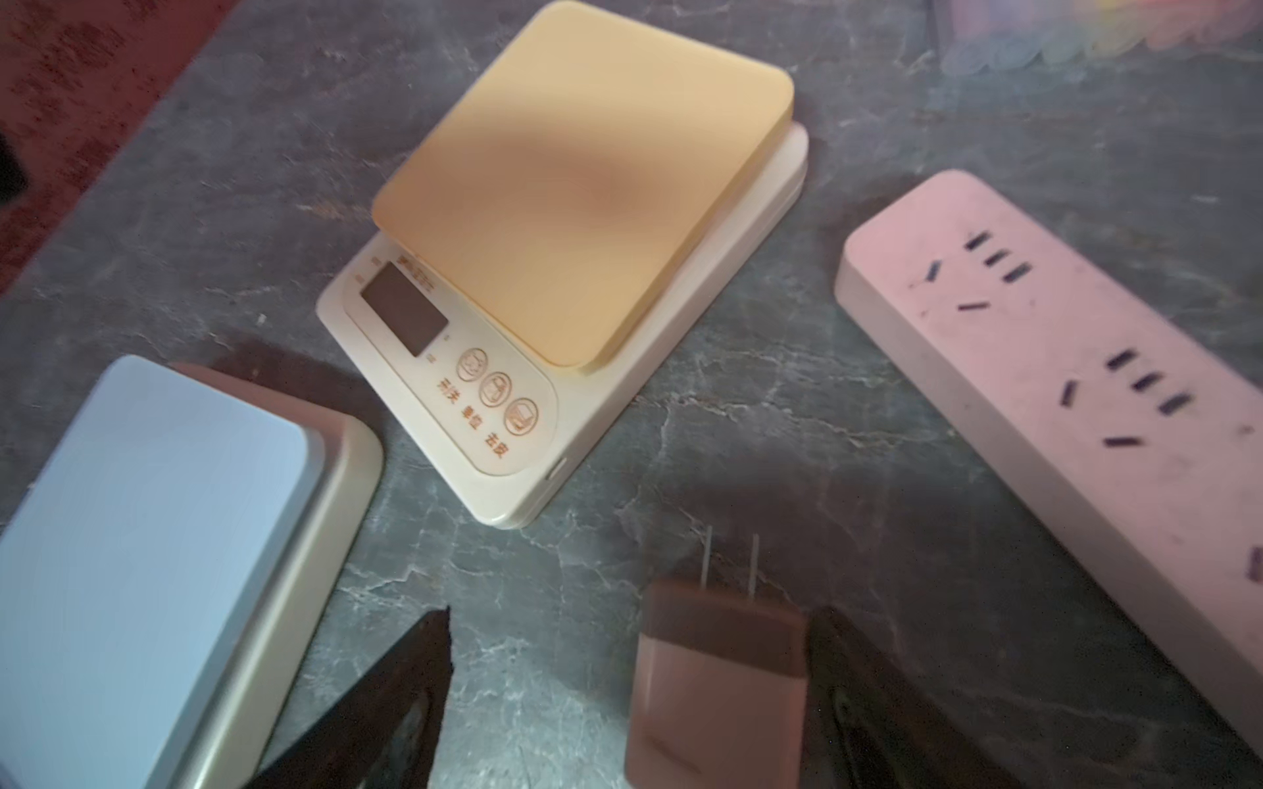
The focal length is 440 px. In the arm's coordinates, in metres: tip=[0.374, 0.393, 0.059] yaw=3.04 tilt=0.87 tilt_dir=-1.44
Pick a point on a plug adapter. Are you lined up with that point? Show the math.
Plug adapter: at (715, 690)
Going straight down, the gripper lands at: (649, 627)
Error right in the picture ≈ 0.016 m
Error up in the picture ≈ -0.011 m
Picture right, in the arm's axes = (cos(yaw), sin(yaw)) = (cos(3.04), sin(3.04)) = (-0.995, 0.101)
Picture up, in the arm's axes = (-sin(yaw), cos(yaw)) = (-0.101, -0.995)
Move = error right × picture right + error up × picture up = 0.016 × (-0.995, 0.101) + (-0.011) × (-0.101, -0.995) = (-0.015, 0.013) m
Target = tip + move = (0.374, 0.393) + (-0.015, 0.013) = (0.359, 0.406) m
Distance to move = √((-0.015)² + 0.013²) = 0.01985 m
Lined up (within 0.02 m)? 0.01985 < 0.02, so yes
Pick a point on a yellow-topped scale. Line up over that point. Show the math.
Yellow-topped scale: at (580, 184)
Going straight down, the gripper lands at: (649, 627)
Error right in the picture ≈ -0.022 m
Error up in the picture ≈ 0.135 m
Picture right, in the arm's axes = (cos(yaw), sin(yaw)) = (cos(3.04), sin(3.04)) = (-0.995, 0.101)
Picture up, in the arm's axes = (-sin(yaw), cos(yaw)) = (-0.101, -0.995)
Move = error right × picture right + error up × picture up = -0.022 × (-0.995, 0.101) + 0.135 × (-0.101, -0.995) = (0.008, -0.137) m
Target = tip + move = (0.374, 0.393) + (0.008, -0.137) = (0.382, 0.256) m
Distance to move = √(0.008² + (-0.137)²) = 0.137 m
Lined up before moving (within 0.02 m)? 0.137 ≥ 0.02, so no
